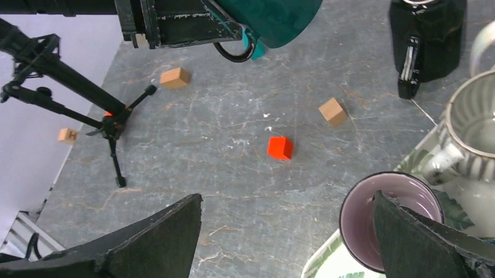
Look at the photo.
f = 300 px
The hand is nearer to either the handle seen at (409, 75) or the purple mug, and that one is the purple mug.
